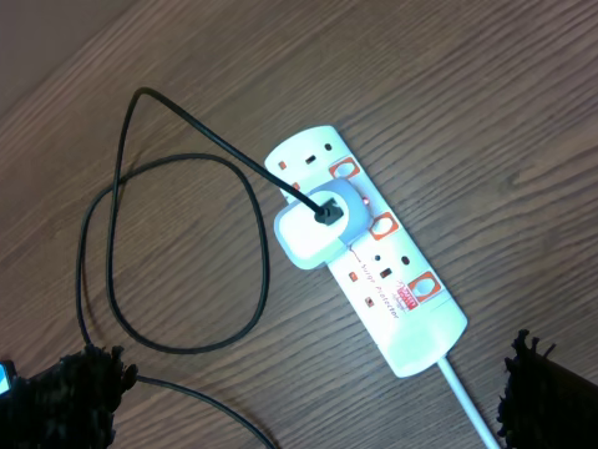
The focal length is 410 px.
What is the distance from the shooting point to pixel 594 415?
0.07 m

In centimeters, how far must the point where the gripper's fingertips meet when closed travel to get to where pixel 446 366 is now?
23.5

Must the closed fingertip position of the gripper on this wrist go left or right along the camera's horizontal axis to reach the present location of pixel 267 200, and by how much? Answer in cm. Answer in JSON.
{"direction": "left", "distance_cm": 3.2}

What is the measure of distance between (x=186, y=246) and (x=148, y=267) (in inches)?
1.81

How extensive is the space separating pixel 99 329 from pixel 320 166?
0.28 metres

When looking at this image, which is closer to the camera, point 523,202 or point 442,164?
point 523,202

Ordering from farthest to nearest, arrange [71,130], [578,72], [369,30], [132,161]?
[71,130], [132,161], [369,30], [578,72]

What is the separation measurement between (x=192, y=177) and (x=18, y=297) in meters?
0.24

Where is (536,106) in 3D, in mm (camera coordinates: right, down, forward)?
(183, -91, 301)

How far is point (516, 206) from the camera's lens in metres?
0.30

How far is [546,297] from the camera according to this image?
0.932 feet

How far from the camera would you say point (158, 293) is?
0.39 meters

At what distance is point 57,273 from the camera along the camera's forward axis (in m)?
0.43

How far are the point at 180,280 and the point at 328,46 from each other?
0.836 feet

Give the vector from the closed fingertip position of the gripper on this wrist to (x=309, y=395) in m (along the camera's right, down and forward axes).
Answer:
(0.005, 0.106, 0.237)

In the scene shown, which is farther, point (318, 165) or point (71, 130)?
point (71, 130)

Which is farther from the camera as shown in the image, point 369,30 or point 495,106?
point 369,30

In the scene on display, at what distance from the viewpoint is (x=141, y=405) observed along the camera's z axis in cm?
38.3

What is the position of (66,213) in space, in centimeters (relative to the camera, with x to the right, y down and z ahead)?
(-24.8, -1.1, 44.1)

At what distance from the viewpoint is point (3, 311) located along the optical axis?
45.4 centimetres

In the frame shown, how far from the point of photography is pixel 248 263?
0.36m

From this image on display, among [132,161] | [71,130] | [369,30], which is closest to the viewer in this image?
[369,30]

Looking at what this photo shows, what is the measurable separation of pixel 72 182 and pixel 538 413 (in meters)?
0.47

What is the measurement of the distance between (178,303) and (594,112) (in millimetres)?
378

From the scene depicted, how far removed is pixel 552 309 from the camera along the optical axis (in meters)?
0.28

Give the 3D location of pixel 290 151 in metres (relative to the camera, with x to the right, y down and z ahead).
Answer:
(-0.006, -0.060, 0.335)

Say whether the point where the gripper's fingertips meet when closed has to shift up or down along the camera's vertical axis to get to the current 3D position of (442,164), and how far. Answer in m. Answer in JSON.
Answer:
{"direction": "up", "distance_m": 0.083}
